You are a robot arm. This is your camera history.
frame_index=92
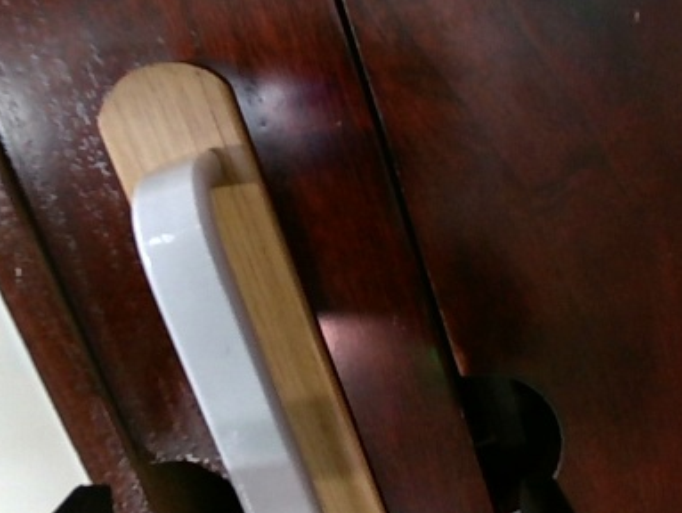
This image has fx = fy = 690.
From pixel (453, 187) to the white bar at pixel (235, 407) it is 6.6 cm.
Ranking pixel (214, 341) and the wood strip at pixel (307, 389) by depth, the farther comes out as the wood strip at pixel (307, 389).
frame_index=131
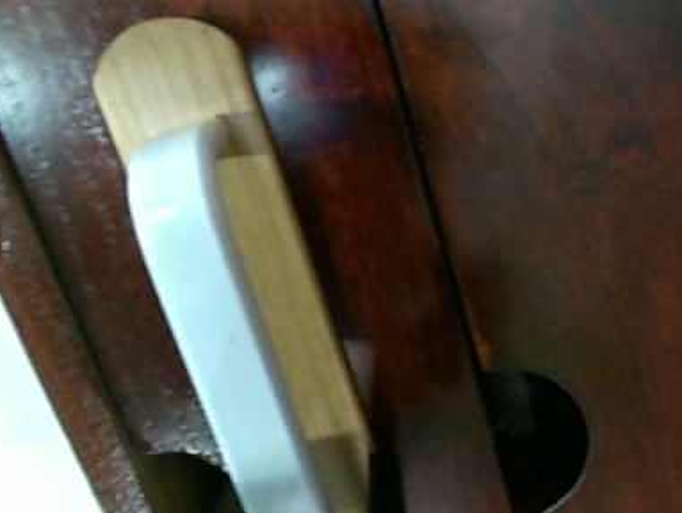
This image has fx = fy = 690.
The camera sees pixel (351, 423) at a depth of 15.2 cm.
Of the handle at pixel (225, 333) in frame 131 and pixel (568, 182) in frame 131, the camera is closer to the handle at pixel (225, 333) in frame 131.
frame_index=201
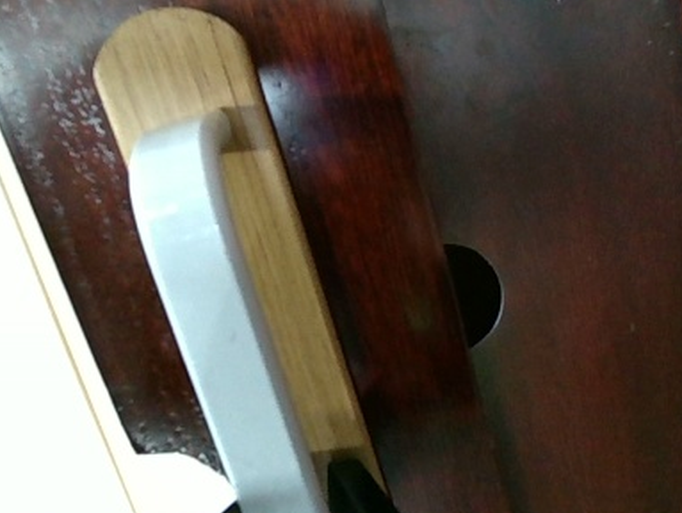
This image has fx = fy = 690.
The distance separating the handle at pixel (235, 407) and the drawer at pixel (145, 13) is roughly 7.3 cm.
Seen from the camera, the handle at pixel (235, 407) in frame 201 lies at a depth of 11.9 cm.
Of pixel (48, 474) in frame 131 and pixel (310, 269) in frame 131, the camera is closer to pixel (310, 269) in frame 131.
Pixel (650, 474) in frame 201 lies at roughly 26.4 cm from the camera.
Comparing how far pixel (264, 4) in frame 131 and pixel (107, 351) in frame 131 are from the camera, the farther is pixel (107, 351) in frame 131.
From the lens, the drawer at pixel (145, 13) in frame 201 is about 12.6 cm away.
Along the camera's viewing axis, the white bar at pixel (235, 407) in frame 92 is 13.4 cm out.
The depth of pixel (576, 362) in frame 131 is 15.3 cm.
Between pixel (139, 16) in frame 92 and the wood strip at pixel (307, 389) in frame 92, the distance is 8.9 cm.
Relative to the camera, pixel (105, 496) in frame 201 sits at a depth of 27.6 cm.
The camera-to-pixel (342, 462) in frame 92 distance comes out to 16.5 cm.
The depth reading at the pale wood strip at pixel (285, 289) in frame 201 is 13.8 cm.
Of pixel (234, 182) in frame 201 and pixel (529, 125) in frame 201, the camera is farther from pixel (529, 125) in frame 201.
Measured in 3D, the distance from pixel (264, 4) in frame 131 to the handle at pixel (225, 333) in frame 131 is 6.3 cm.
